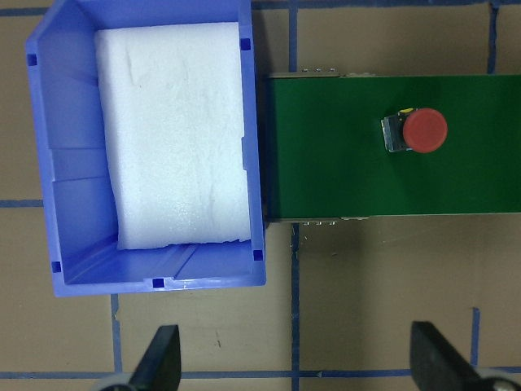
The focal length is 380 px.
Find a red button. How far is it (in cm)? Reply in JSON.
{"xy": [426, 128], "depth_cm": 33.2}
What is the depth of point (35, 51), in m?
0.326
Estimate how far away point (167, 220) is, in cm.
43.4
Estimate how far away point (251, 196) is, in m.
0.324
